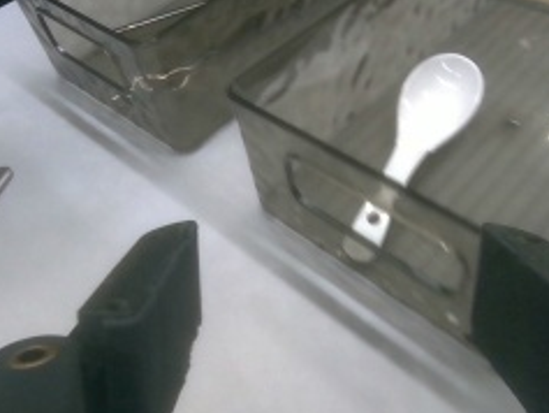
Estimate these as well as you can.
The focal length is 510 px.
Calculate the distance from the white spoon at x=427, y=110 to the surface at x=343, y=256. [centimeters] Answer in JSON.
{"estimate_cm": 10}

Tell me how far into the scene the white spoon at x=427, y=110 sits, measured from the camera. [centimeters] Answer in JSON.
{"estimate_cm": 27}

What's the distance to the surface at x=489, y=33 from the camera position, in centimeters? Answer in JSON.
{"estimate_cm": 33}

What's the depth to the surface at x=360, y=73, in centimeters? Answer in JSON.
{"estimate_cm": 28}

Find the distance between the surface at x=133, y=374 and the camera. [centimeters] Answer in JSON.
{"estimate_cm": 7}

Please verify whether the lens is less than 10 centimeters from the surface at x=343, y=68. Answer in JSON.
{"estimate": false}

